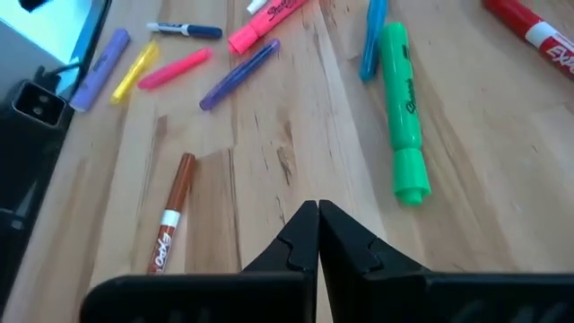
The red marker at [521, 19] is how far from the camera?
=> That's 17 cm.
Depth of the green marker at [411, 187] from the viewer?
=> About 15 cm from the camera.
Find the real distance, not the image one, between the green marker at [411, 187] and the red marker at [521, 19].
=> My estimate is 13 cm.
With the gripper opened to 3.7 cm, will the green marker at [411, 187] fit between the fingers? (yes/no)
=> Yes.
